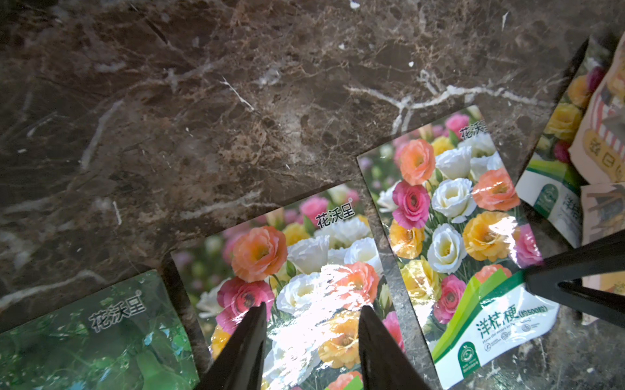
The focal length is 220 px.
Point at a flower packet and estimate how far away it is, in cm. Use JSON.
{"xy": [439, 182], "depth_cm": 16.1}
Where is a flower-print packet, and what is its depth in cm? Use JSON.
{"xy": [298, 259], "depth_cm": 13.9}
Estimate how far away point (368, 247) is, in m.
0.147
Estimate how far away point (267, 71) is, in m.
0.141
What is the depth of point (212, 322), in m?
0.128
